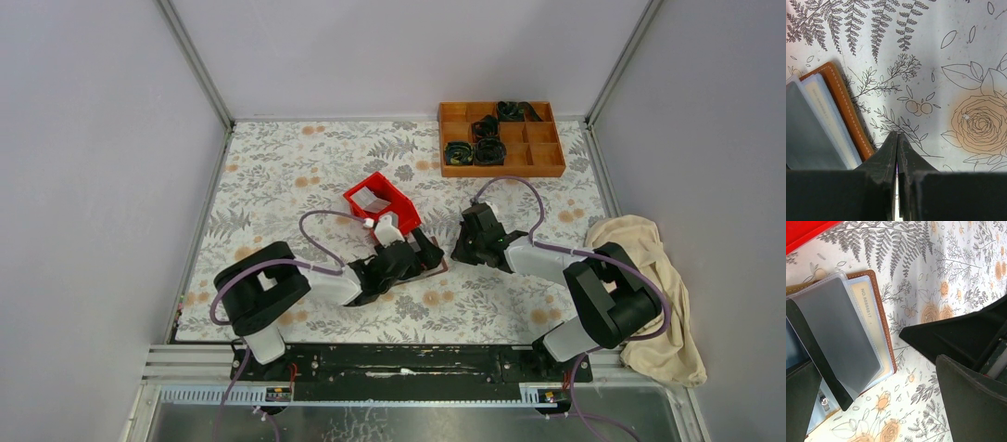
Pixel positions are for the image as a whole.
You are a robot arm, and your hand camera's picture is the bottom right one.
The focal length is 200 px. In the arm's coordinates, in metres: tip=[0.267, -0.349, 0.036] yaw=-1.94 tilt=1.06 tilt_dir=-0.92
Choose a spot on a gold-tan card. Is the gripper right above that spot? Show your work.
Gold-tan card: at (864, 311)
Spot straight below the gripper: (868, 356)
Offset right in the image ≈ 0.004 m
Offset up in the image ≈ 0.037 m
Image right, in the arm's axes = (cos(yaw), sin(yaw)) = (cos(-1.94), sin(-1.94)) = (-0.361, -0.933)
Image up, in the arm's axes = (-sin(yaw), cos(yaw)) = (0.933, -0.361)
Move = offset right · image right + offset up · image up = 0.004 · (-0.361, -0.933) + 0.037 · (0.933, -0.361) = (0.033, -0.017) m
New position = tip + move = (0.267, -0.349) + (0.033, -0.017) = (0.300, -0.366) m
Length of the move = √(0.033² + (-0.017)²) = 0.037 m
Lined up (within 0.02 m)? 0.037 ≥ 0.02, so no
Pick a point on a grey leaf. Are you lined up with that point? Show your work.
Grey leaf: at (829, 331)
Spot straight below the gripper: (868, 356)
Offset right in the image ≈ -0.036 m
Offset up in the image ≈ 0.020 m
Image right, in the arm's axes = (cos(yaw), sin(yaw)) = (cos(-1.94), sin(-1.94)) = (-0.361, -0.933)
Image up, in the arm's axes = (-sin(yaw), cos(yaw)) = (0.933, -0.361)
Move = offset right · image right + offset up · image up = -0.036 · (-0.361, -0.933) + 0.020 · (0.933, -0.361) = (0.032, 0.026) m
New position = tip + move = (0.267, -0.349) + (0.032, 0.026) = (0.299, -0.323) m
Length of the move = √(0.032² + 0.026²) = 0.041 m
Lined up (within 0.02 m)? 0.041 ≥ 0.02, so no
